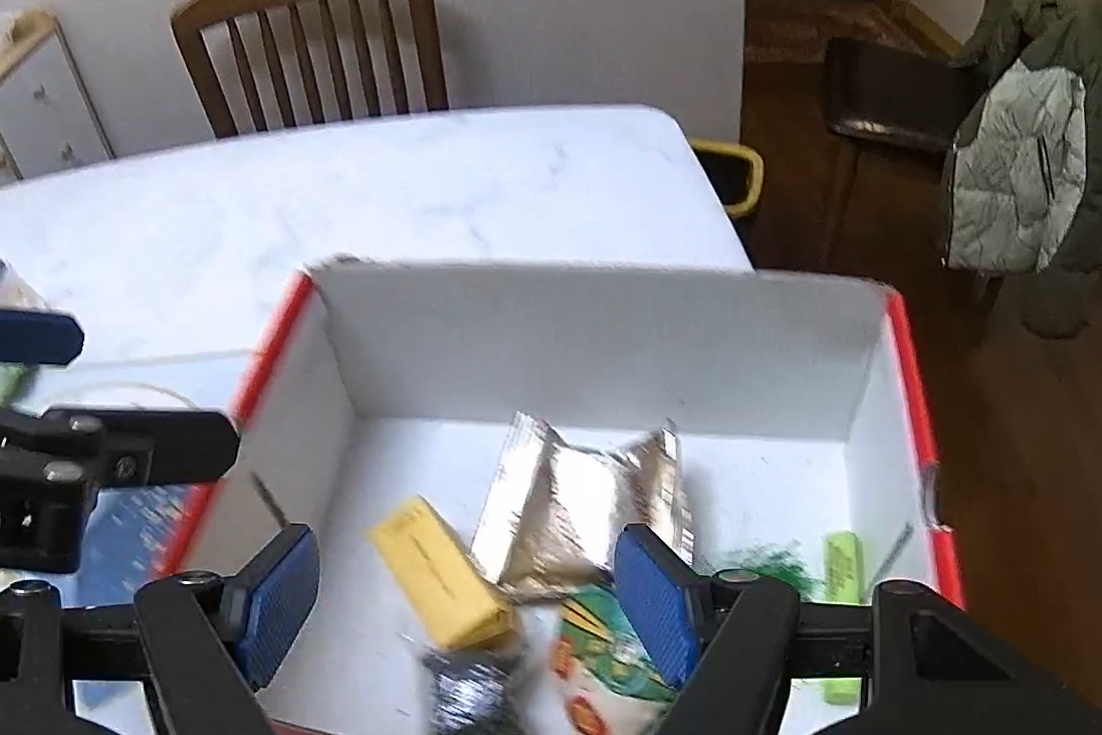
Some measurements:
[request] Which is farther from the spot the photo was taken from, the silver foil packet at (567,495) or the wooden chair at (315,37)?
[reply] wooden chair
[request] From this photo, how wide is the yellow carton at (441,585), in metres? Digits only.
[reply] 0.033
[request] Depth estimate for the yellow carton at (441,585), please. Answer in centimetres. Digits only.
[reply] 31.2
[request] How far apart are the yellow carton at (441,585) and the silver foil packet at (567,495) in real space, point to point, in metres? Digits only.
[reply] 0.070
